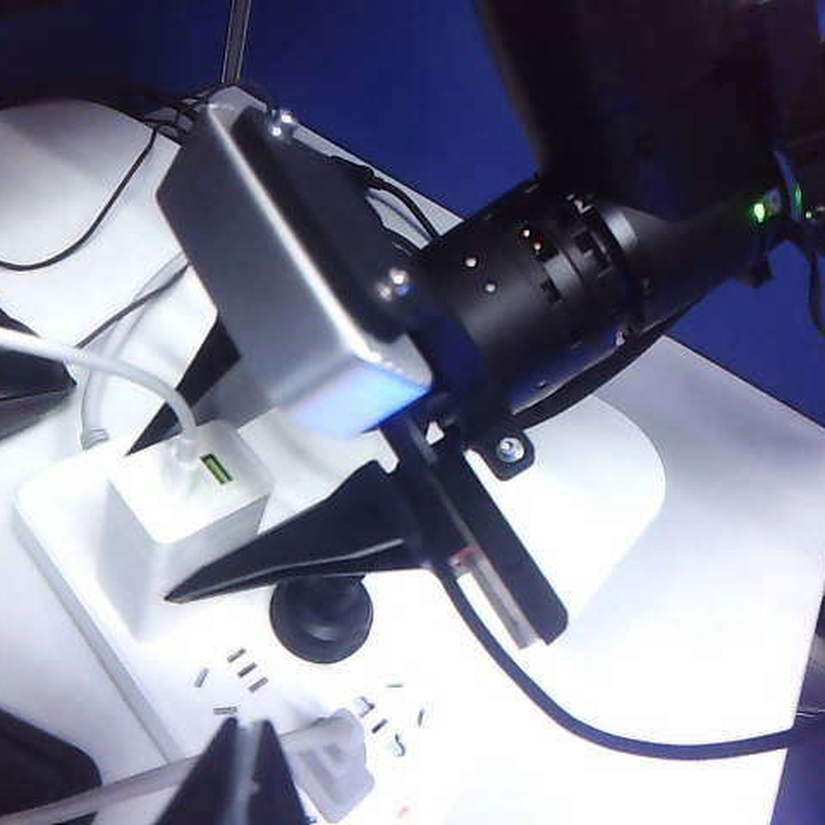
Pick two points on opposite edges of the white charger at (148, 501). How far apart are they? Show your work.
Actual size ≈ 4.2 cm
Endpoints: (111, 471), (216, 558)
Apparent size = √((216 − 111)² + (558 − 471)²) = 136 px
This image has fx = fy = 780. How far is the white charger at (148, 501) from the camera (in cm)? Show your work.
Distance from the camera = focal length × actual size / apparent size = 780 × 4.2 / 136 = 24.1 cm
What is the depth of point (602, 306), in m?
0.202
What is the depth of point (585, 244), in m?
0.200
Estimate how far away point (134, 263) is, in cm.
43.9
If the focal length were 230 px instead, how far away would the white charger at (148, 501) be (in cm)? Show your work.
Distance from the camera = focal length × actual size / apparent size = 230 × 4.2 / 136 = 7.1 cm
